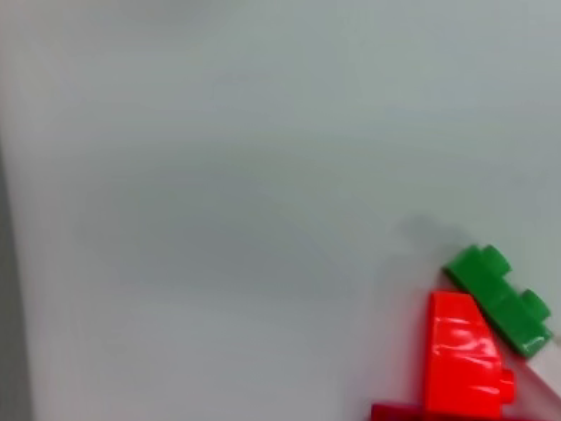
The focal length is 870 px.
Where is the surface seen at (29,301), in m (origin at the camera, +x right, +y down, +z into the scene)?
(-0.072, 0.026, 0.252)

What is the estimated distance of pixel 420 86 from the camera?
24.8 cm

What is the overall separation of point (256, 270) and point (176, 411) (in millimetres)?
45

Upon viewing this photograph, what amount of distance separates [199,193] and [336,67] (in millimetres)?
54

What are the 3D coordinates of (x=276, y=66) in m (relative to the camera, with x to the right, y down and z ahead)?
(-0.001, -0.042, 0.252)

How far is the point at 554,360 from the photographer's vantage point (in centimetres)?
22.6

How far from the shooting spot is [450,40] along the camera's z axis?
248mm

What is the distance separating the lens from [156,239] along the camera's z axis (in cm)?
25.0

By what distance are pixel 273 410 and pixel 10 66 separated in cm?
12.7

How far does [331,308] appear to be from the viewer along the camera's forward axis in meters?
0.24

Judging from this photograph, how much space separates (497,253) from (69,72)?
13.4cm

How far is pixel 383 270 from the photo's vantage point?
24.4cm

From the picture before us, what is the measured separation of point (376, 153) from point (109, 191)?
78 mm

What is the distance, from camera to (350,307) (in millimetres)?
244

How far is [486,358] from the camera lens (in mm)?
230

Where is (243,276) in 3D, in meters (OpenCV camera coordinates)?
(-0.011, 0.019, 0.247)

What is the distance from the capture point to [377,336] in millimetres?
243

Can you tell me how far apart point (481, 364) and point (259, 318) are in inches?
2.42
